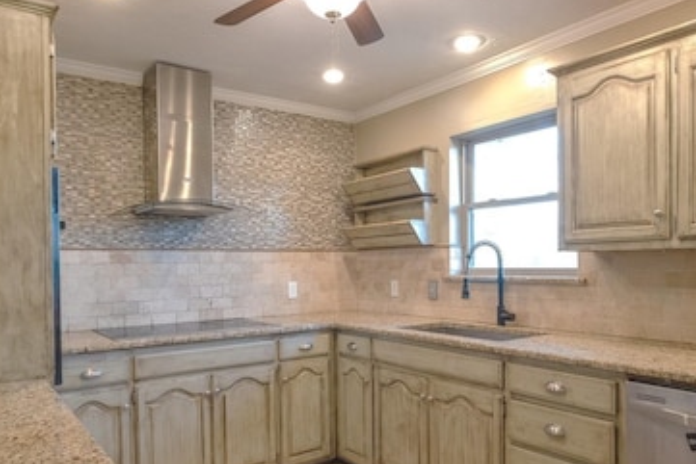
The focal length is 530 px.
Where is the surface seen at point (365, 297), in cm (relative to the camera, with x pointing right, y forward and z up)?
(14, 405, -51)

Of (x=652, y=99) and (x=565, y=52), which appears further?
(x=565, y=52)

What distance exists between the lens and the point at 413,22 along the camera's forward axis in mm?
2692

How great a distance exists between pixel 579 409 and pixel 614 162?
1038 millimetres

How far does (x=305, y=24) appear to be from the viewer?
2712 millimetres

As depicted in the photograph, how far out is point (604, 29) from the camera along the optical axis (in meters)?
2.66

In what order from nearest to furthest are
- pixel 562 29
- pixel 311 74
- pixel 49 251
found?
pixel 49 251 < pixel 562 29 < pixel 311 74

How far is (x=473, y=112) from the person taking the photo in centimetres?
333

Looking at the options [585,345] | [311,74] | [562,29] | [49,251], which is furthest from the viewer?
[311,74]

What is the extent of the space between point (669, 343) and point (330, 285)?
2388mm

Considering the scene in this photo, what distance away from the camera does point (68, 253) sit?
3.07 meters

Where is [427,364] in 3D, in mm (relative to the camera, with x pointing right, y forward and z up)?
(401, 2635, -676)

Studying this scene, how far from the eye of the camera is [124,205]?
3285 millimetres

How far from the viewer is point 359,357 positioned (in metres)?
3.07

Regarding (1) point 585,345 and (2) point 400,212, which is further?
(2) point 400,212

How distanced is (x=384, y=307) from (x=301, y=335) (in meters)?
0.91

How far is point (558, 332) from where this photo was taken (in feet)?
8.99

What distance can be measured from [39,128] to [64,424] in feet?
3.37

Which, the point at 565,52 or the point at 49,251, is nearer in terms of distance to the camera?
the point at 49,251

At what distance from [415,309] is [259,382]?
120cm

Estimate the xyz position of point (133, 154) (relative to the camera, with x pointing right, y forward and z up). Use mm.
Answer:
(-1303, 3335, 458)

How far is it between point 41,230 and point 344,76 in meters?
2.14

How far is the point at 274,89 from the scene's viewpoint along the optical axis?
370cm
